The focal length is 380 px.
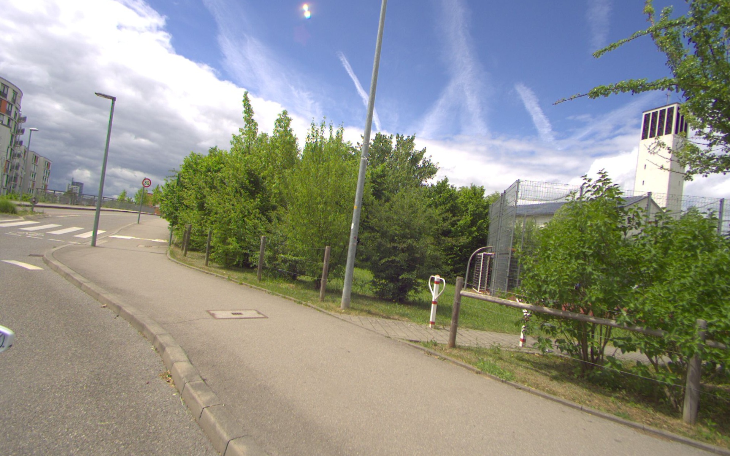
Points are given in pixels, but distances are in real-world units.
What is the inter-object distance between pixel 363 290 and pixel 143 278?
17.8 ft

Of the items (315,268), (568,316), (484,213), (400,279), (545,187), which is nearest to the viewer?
(568,316)

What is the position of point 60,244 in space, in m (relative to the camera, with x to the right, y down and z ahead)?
(-10.94, 0.20, 13.39)

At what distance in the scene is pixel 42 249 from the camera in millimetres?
11437

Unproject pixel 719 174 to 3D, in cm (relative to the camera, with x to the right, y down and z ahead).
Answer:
(505, -88, 536)

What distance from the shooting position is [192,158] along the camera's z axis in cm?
1713

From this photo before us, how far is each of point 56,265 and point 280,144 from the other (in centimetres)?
1271

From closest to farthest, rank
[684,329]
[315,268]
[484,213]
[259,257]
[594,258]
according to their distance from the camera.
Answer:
1. [684,329]
2. [594,258]
3. [315,268]
4. [259,257]
5. [484,213]

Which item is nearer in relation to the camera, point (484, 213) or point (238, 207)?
point (238, 207)

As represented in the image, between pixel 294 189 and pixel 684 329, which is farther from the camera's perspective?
pixel 294 189

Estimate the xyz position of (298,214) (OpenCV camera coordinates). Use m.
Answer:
(-1.57, -0.54, 8.62)

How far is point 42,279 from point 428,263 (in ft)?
25.1

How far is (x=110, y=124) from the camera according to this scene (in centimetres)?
1298

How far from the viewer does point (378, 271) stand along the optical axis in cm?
894

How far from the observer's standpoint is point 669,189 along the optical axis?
71.6m

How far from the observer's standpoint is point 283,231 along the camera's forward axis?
10.9m

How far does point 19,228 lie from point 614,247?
21078 mm

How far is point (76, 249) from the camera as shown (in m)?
11.4

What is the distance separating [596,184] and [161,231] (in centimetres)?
2263

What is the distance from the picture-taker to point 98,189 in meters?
12.8

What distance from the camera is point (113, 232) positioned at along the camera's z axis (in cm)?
1968

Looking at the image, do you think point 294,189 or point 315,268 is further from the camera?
point 294,189

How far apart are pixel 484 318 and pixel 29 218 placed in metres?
23.3
